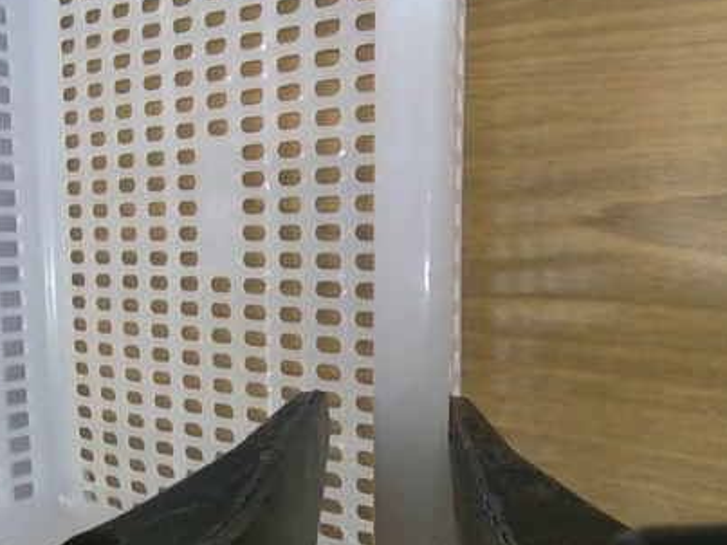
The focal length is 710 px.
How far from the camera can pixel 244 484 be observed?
0.093 m

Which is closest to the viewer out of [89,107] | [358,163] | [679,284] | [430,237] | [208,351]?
[430,237]

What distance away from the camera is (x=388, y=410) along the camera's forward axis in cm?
12.5

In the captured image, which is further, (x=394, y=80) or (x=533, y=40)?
(x=533, y=40)

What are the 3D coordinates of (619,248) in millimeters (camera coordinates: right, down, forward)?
(73, -7, 198)

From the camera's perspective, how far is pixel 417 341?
0.406 ft

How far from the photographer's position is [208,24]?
0.801 feet

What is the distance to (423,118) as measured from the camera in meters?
0.126

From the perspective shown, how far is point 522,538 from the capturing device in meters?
0.071

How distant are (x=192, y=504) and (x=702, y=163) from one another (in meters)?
0.161

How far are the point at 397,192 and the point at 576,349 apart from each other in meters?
0.104

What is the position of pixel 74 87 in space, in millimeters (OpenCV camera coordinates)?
(-105, -67, 270)

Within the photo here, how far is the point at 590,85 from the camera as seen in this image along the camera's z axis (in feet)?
0.661

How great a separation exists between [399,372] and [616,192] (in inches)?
4.21

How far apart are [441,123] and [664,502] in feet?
0.442

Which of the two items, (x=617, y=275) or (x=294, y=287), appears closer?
(x=617, y=275)

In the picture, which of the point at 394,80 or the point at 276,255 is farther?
the point at 276,255

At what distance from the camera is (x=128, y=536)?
7.5 centimetres

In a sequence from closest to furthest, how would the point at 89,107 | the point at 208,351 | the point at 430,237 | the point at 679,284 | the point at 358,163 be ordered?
the point at 430,237 < the point at 679,284 < the point at 358,163 < the point at 208,351 < the point at 89,107

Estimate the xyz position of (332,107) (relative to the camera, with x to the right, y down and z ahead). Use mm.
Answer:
(-9, -50, 222)

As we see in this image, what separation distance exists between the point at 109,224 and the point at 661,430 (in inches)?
7.94

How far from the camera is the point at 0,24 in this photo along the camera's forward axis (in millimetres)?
268

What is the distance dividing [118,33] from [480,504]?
23.1 cm
